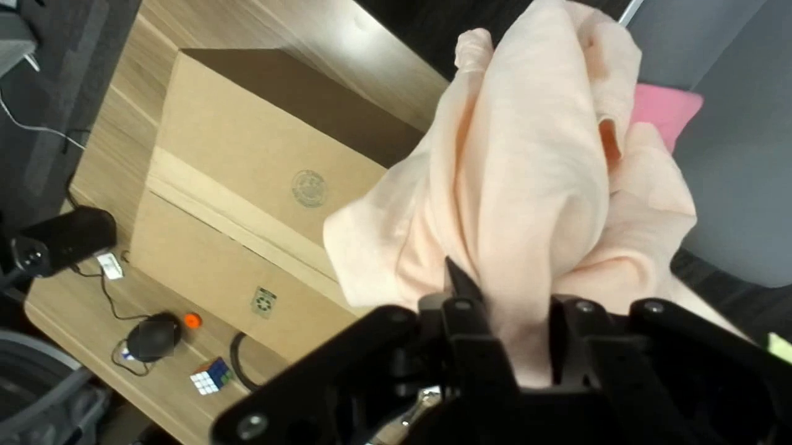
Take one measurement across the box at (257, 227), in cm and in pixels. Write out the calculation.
True span ≈ 44.7 cm
Edge pixels: (228, 322), (308, 67)
Span in pixels = √((308 − 228)² + (322 − 67)²) = 267 px
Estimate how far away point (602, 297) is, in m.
0.156
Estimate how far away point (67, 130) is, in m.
2.153
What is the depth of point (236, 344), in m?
1.146
